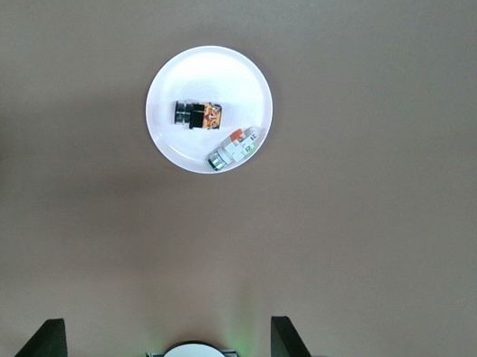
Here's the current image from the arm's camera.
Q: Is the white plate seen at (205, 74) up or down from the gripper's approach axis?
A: up
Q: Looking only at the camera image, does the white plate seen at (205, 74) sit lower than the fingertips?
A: no
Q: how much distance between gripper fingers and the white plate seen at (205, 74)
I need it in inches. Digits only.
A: 16
